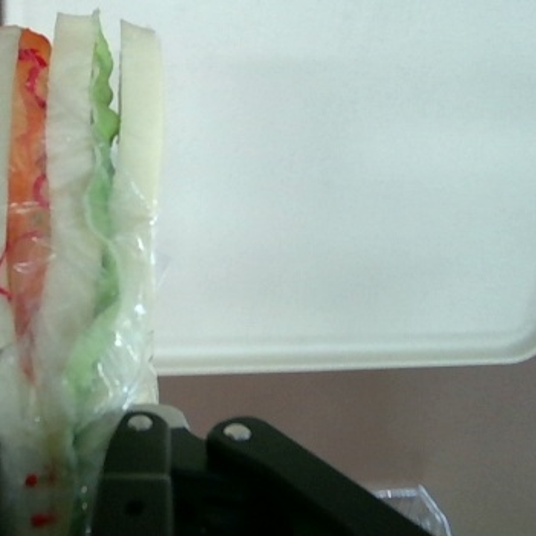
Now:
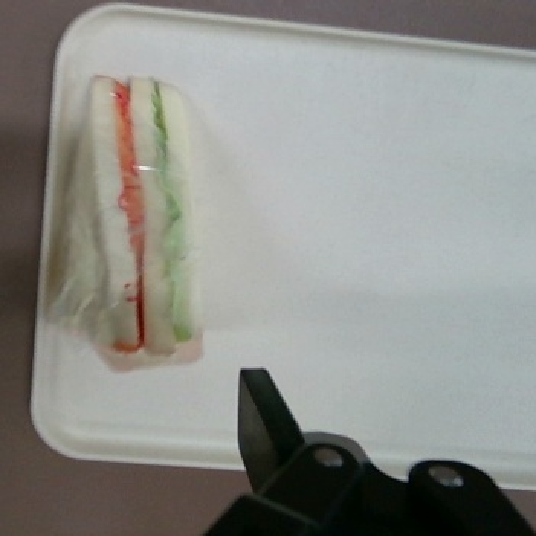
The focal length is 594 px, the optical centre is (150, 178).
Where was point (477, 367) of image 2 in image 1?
[425, 260]
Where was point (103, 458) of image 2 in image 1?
hidden
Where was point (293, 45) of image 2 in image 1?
out of view
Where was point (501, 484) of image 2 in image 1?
[443, 362]
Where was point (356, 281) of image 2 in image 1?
[315, 188]
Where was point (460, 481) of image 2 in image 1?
on the gripper
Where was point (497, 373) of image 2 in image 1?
[442, 264]
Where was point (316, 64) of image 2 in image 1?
out of view
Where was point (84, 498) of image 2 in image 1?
hidden
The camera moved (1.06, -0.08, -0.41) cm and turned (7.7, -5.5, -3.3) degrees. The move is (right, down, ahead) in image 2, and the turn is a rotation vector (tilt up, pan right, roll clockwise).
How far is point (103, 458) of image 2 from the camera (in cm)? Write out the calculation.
Match in image 1: hidden, so can't triangulate
Depth ≈ 36.3 cm
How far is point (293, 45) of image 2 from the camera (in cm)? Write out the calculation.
Match in image 1: out of view, so can't triangulate
Depth ≈ 32.4 cm
